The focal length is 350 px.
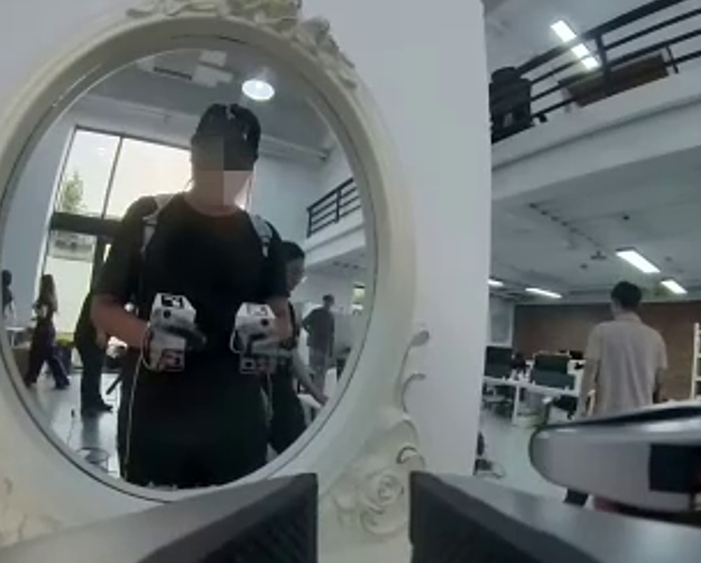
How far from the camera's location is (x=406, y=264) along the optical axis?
46.0cm

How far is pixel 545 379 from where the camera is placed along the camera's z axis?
4.761m

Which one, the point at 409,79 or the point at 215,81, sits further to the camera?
the point at 409,79

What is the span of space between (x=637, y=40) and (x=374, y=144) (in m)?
3.131

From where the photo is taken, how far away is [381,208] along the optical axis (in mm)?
461

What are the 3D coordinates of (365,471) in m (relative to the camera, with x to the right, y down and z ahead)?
(0.018, 0.246, 0.409)

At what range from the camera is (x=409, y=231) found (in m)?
0.468

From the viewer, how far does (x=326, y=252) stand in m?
0.444

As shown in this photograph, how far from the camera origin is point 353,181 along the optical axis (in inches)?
18.25

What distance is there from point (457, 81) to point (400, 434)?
644 mm

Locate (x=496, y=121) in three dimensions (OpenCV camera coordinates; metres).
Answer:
(1.336, -1.499, 2.924)

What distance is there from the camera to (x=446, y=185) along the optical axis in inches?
22.10

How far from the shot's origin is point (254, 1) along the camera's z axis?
1.188 ft

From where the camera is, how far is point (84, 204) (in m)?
0.310

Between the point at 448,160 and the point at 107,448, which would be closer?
the point at 107,448

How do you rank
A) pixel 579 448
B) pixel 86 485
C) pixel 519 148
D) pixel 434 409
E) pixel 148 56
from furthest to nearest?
pixel 519 148 > pixel 434 409 > pixel 148 56 > pixel 86 485 > pixel 579 448

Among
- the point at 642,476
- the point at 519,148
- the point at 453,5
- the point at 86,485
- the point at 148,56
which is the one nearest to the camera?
the point at 642,476

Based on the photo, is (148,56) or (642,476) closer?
(642,476)

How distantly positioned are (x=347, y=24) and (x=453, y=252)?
398mm

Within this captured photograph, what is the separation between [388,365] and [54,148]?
0.459m

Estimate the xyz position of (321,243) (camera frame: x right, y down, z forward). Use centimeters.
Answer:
(-3.7, -4.9, 44.3)

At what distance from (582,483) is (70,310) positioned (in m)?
0.423

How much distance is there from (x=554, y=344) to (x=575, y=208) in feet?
9.808
